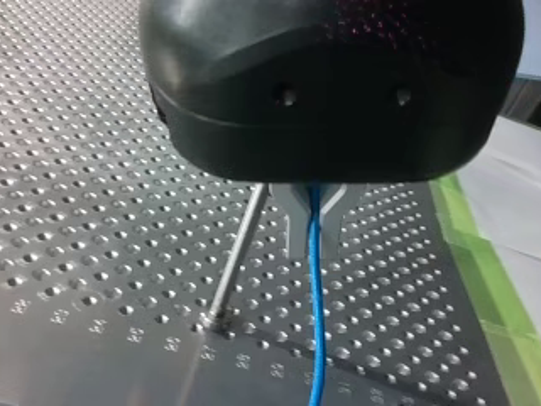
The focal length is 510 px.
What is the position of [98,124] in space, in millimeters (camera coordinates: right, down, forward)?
(-143, -65, 432)

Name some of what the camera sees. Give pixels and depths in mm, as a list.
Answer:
- plain post (237, 254): 269 mm

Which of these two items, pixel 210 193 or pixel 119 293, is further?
pixel 210 193

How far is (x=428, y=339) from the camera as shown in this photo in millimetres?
345

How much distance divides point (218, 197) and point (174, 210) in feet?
0.143

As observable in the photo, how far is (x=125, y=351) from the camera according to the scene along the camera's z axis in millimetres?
264

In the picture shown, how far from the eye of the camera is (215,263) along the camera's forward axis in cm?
34.0

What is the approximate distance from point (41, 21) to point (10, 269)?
37.8 cm

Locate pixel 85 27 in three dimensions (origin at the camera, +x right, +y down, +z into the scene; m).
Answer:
(-0.207, -0.196, 0.585)

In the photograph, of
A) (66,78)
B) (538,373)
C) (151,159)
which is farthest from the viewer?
(66,78)

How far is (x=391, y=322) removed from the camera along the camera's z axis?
1.157ft

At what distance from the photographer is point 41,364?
244mm

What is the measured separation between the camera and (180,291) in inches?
12.15

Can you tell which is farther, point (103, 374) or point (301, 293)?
point (301, 293)

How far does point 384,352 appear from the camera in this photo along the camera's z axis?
0.326 metres

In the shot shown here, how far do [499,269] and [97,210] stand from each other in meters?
0.338

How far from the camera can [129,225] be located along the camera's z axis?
342mm

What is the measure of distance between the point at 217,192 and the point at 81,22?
1.056ft
